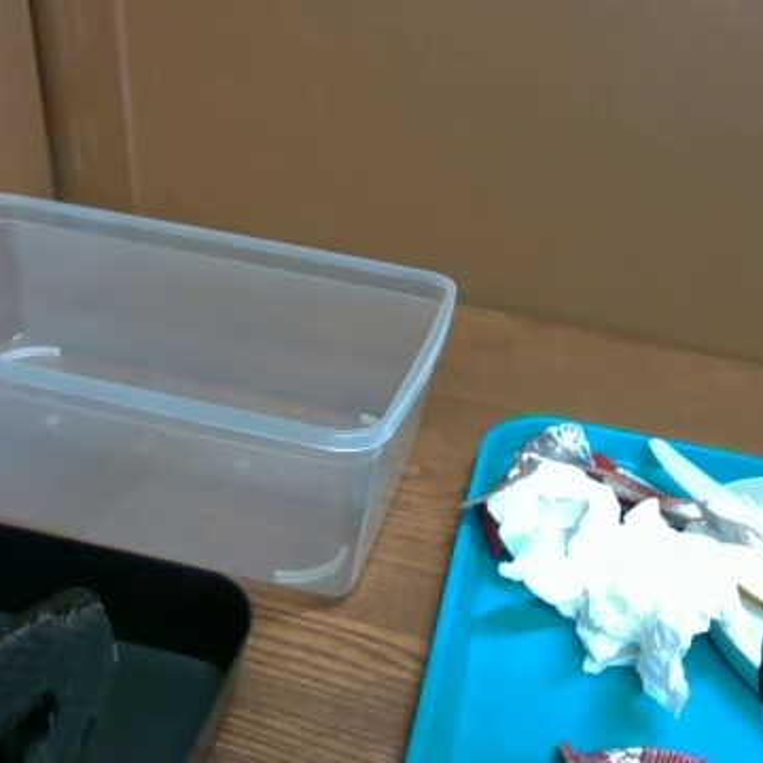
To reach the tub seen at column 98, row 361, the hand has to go left.
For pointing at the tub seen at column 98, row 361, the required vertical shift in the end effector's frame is down.
